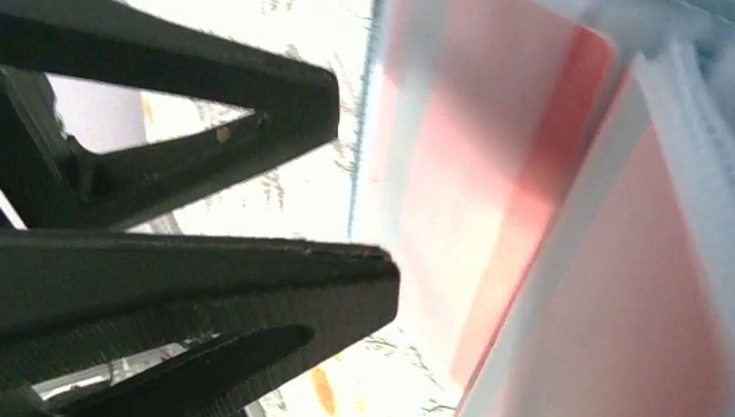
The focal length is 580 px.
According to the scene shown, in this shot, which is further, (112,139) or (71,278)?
(112,139)

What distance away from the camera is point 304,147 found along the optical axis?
4.78 inches

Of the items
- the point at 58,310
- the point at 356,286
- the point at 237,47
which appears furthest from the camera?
the point at 237,47

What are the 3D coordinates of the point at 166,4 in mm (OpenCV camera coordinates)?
(-125, -126, 365)

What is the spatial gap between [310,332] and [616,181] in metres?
0.050

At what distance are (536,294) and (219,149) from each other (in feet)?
0.228

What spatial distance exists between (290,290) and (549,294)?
0.047 m

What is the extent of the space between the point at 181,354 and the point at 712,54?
8.9 cm

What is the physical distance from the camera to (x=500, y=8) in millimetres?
101

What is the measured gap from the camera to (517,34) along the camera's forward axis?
98 millimetres

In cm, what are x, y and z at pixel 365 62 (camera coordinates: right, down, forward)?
(-0.1, -4.0, 16.0)

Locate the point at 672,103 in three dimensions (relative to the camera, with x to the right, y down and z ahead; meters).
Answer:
(0.039, -0.013, 0.075)

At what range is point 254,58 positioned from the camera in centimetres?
10.7

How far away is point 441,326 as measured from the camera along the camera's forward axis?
143 millimetres

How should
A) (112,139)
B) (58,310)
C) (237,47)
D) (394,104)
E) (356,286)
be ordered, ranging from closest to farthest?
1. (58,310)
2. (356,286)
3. (237,47)
4. (394,104)
5. (112,139)

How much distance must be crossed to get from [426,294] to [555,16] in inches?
3.06

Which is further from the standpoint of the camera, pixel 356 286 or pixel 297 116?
pixel 297 116

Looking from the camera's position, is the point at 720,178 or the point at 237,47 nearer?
the point at 720,178

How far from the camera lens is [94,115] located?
599 millimetres

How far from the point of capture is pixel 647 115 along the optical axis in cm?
7.8

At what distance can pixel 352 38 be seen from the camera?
0.165 m

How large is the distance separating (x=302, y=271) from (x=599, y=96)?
50mm

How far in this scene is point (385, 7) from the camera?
133 mm
